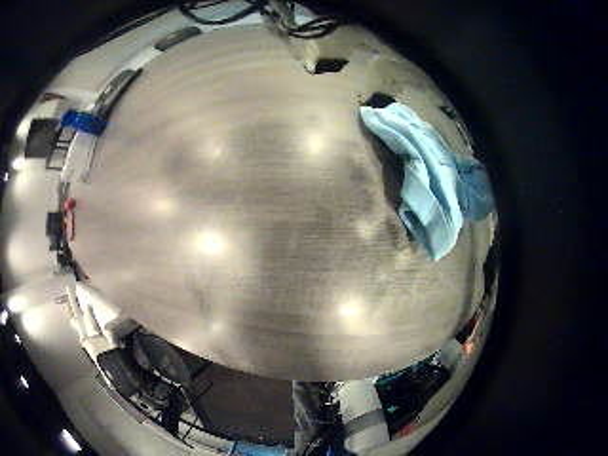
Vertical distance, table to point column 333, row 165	0.000m
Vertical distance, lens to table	0.157m
